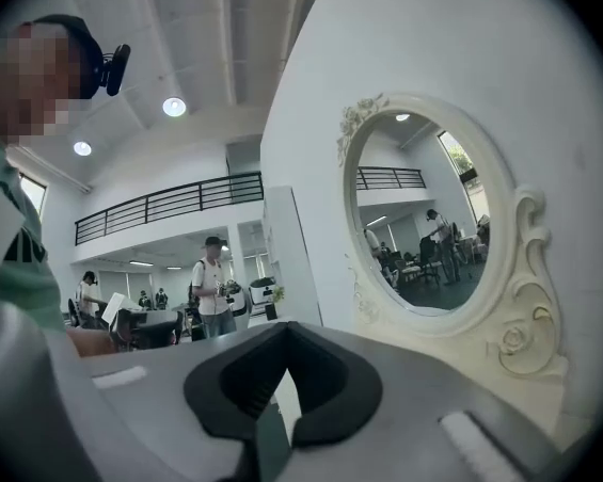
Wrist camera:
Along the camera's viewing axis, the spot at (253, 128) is 3.43 metres out.
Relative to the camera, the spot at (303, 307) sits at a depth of 1.21 metres.
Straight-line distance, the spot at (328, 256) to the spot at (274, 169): 1.45 metres.
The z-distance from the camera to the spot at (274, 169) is 1.85 metres.
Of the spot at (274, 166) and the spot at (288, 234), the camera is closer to the spot at (288, 234).
